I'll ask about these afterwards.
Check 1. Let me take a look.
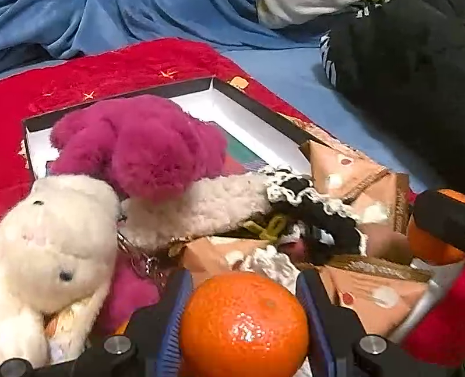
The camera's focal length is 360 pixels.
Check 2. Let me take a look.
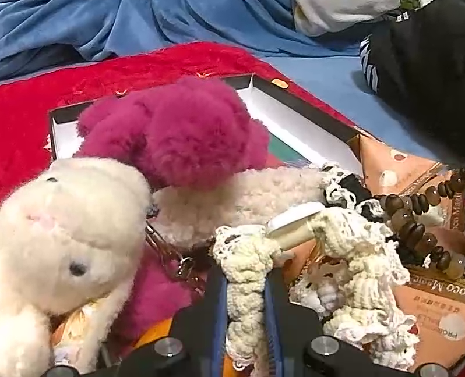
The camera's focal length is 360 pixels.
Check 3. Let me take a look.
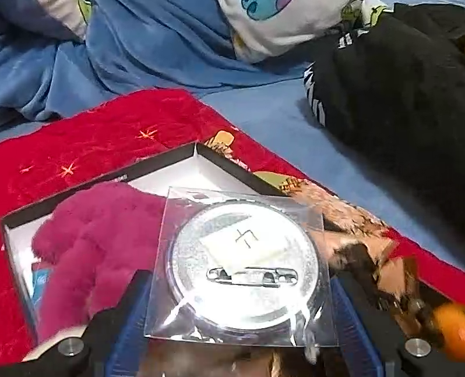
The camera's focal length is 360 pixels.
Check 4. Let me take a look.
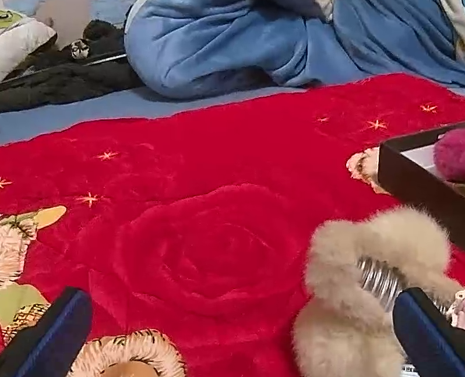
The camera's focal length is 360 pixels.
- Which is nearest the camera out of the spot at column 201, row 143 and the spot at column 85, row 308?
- The spot at column 85, row 308
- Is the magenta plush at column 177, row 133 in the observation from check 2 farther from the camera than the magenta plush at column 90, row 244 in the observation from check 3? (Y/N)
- N
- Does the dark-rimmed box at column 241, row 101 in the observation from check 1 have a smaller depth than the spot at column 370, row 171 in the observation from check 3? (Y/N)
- Y
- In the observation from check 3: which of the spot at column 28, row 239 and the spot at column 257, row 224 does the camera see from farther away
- The spot at column 28, row 239
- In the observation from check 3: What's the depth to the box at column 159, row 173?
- Roughly 34.5 cm
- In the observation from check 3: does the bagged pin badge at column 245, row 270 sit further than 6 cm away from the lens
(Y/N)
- Y
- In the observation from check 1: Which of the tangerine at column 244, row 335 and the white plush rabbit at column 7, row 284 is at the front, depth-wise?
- The tangerine
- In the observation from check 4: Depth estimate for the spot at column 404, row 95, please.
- Roughly 49.9 cm
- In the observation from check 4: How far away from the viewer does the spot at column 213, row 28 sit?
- Roughly 59.6 cm
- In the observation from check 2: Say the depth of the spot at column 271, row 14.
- Roughly 69.7 cm
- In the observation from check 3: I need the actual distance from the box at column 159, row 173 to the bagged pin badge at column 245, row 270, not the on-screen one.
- Roughly 24.5 cm
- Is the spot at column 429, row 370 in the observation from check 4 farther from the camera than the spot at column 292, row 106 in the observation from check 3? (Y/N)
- N
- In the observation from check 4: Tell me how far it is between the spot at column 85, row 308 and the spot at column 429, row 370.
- Roughly 10.5 cm
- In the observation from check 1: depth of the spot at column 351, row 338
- Roughly 8.1 cm
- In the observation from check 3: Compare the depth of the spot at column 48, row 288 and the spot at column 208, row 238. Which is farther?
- The spot at column 48, row 288
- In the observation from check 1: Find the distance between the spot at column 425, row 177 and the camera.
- Roughly 33.9 cm
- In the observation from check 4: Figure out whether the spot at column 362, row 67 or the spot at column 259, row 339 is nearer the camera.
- The spot at column 259, row 339
